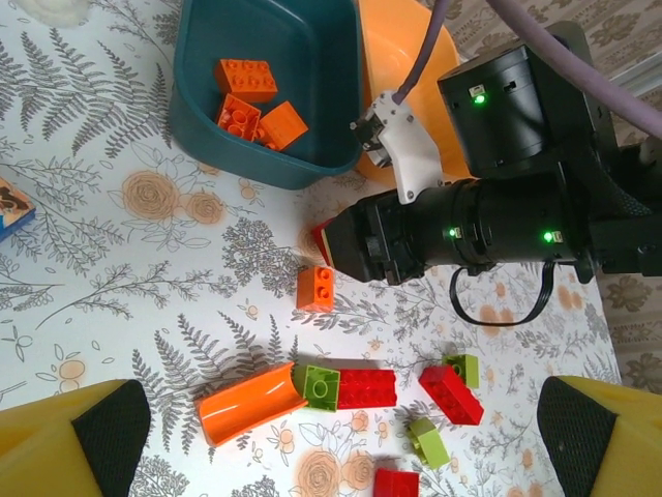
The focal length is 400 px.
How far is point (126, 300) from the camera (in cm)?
27.1
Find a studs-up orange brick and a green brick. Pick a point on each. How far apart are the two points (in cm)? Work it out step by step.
Studs-up orange brick: pixel (316, 280), depth ≈ 33.1 cm
Green brick: pixel (318, 383), depth ≈ 31.8 cm
Offset in the image plane ≈ 8.1 cm
Depth offset = 33.1 - 31.8 = 1.3 cm
Distance = √(offset in the image plane² + depth offset²) = √(8.1² + 1.3²) = 8.2 cm
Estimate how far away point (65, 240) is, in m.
0.260
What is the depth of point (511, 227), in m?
0.232
